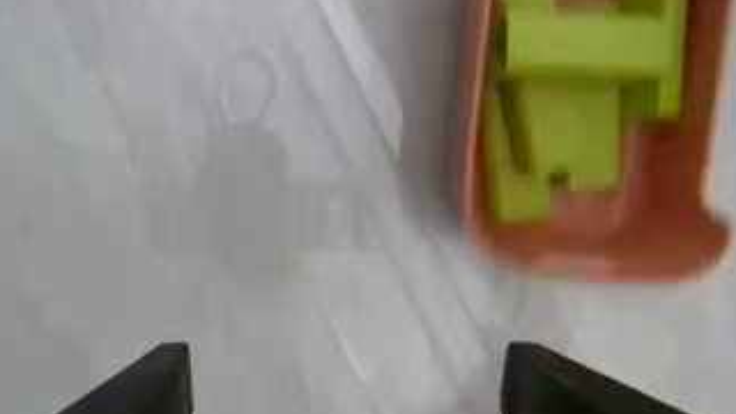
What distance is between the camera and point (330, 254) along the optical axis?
333mm

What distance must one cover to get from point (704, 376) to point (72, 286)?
293 millimetres

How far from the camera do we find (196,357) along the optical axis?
0.33 metres

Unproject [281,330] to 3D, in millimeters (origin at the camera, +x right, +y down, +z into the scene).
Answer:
(-40, 56, 331)

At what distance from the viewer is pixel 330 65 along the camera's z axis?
32.8 cm

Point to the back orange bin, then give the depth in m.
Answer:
[619,226], 0.345 m

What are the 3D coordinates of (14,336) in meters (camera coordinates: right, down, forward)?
(-0.157, 0.058, 0.312)

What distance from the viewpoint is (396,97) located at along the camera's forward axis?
334 millimetres

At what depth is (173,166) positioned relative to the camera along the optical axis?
0.32 m

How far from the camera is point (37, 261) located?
1.023 feet

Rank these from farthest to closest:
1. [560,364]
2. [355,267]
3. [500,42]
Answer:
[355,267] → [500,42] → [560,364]

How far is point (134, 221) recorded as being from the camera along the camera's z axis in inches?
12.52

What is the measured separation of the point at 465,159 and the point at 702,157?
10.0 centimetres

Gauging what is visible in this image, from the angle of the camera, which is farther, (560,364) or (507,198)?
(507,198)

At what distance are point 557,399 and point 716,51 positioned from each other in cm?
26.9

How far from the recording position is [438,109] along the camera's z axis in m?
0.34

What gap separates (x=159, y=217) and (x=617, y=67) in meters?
0.20

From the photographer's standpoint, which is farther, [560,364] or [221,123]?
[221,123]
